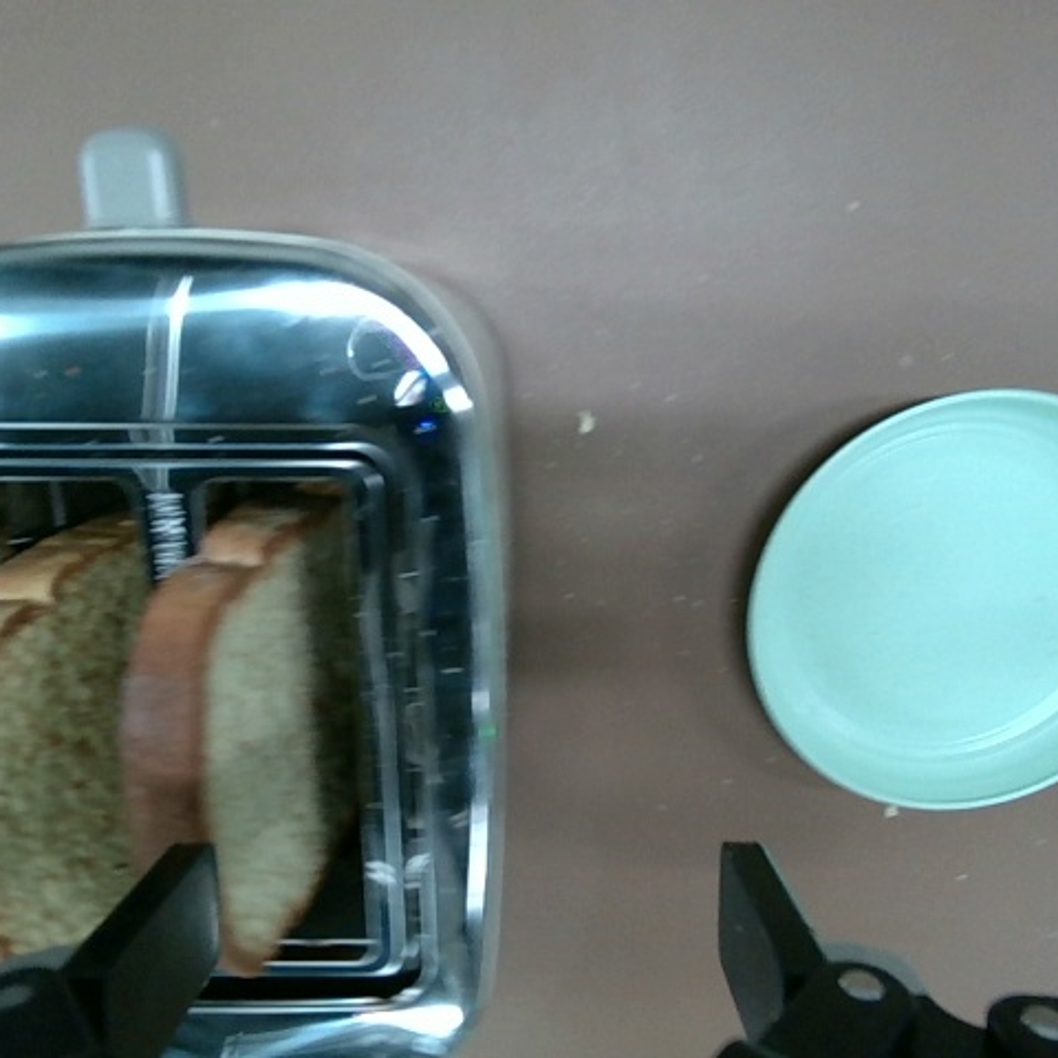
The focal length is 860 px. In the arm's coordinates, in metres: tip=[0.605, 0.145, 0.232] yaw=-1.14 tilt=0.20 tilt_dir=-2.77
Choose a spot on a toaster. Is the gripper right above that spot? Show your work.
Toaster: pixel (148, 364)
Spot straight below the gripper: (488, 708)
Gap right in the image ≈ -0.075 m
Gap up in the image ≈ 0.092 m
Image right, in the arm's axes = (cos(yaw), sin(yaw)) = (cos(-1.14), sin(-1.14)) = (0.418, -0.909)
Image up, in the arm's axes = (-sin(yaw), cos(yaw)) = (0.909, 0.418)
Move = gap right × image right + gap up × image up = -0.075 × (0.418, -0.909) + 0.092 × (0.909, 0.418) = (0.052, 0.107) m
New position = tip + move = (0.605, 0.145) + (0.052, 0.107) = (0.657, 0.252) m
Distance to move = √(0.052² + 0.107²) = 0.119 m
Lined up (within 0.02 m)? 0.119 ≥ 0.02, so no
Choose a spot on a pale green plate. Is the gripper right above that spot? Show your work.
Pale green plate: pixel (975, 589)
Spot straight below the gripper: (488, 708)
Gap right in the image ≈ 0.218 m
Gap up in the image ≈ -0.032 m (as if seen from straight overhead; perspective puts the point's pixel above the landing spot)
Image right, in the arm's axes = (cos(yaw), sin(yaw)) = (cos(-1.14), sin(-1.14)) = (0.418, -0.909)
Image up, in the arm's axes = (-sin(yaw), cos(yaw)) = (0.909, 0.418)
Move = gap right × image right + gap up × image up = 0.218 × (0.418, -0.909) + (-0.032) × (0.909, 0.418) = (0.062, -0.212) m
New position = tip + move = (0.605, 0.145) + (0.062, -0.212) = (0.667, -0.067) m
Distance to move = √(0.062² + (-0.212)²) = 0.221 m
Lined up (within 0.02 m)? 0.221 ≥ 0.02, so no
